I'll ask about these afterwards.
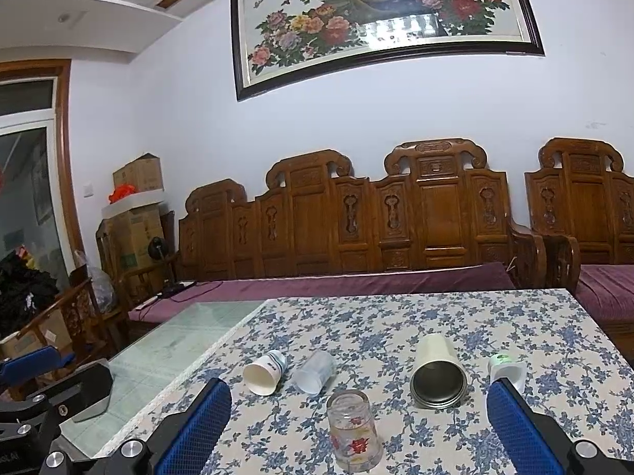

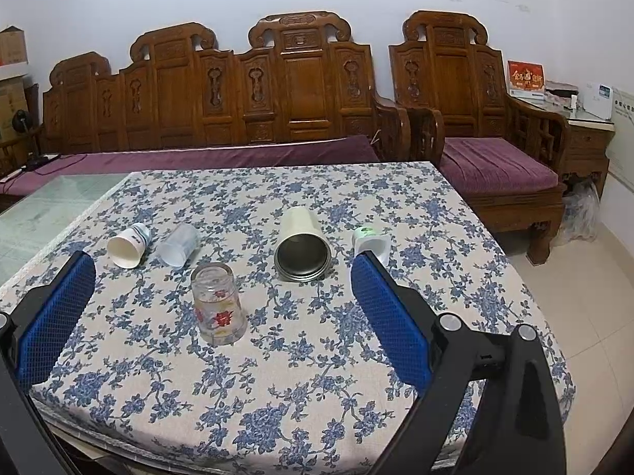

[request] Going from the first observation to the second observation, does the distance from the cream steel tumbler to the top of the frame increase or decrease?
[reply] decrease
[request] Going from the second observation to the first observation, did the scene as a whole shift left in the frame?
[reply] no
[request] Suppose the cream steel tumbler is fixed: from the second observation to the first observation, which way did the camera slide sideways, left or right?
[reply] left
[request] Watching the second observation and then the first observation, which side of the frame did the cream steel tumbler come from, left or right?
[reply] left
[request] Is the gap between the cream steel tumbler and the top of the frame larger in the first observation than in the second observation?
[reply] yes
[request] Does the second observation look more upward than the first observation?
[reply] no
